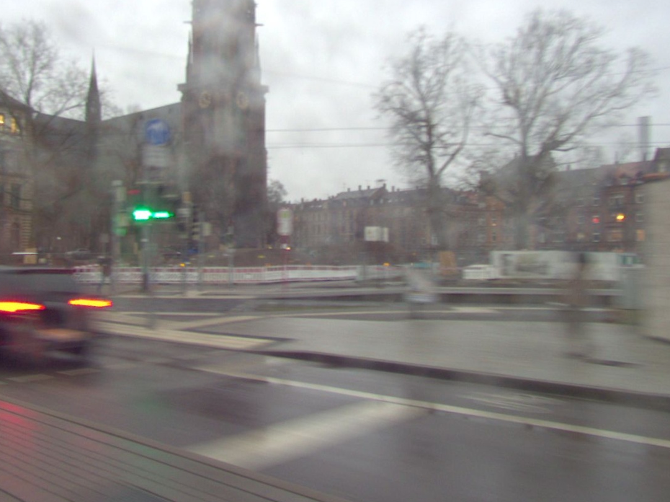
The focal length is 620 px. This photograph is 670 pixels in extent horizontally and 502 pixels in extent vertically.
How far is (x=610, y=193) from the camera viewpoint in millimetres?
47857

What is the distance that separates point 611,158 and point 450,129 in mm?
13929

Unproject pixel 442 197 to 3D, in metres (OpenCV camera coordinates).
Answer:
(8.57, -4.24, 51.80)

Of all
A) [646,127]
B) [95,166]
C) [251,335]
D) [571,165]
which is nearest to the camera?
[251,335]

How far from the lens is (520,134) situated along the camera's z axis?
52405 millimetres

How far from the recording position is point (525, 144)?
52276 mm

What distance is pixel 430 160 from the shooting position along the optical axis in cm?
5303

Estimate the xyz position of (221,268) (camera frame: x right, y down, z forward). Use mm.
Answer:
(-8779, 1337, 47051)

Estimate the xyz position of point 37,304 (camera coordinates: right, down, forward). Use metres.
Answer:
(-3.59, 0.64, 7.11)

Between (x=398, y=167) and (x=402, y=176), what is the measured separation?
1394 millimetres

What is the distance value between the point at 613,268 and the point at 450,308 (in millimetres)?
22490

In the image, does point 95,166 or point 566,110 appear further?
point 566,110

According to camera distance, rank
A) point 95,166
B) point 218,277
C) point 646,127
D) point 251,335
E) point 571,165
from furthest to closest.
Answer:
1. point 571,165
2. point 95,166
3. point 218,277
4. point 646,127
5. point 251,335

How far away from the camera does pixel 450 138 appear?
1956 inches

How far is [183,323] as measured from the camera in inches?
587

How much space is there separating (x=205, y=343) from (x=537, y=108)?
147 ft

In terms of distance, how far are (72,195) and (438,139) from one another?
30.9 meters

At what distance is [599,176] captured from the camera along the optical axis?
46.7 m

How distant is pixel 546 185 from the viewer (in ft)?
160

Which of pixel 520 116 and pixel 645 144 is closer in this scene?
pixel 645 144

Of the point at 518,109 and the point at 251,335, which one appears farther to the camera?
the point at 518,109

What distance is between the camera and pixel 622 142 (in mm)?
52461

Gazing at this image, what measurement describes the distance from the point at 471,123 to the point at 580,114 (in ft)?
26.8
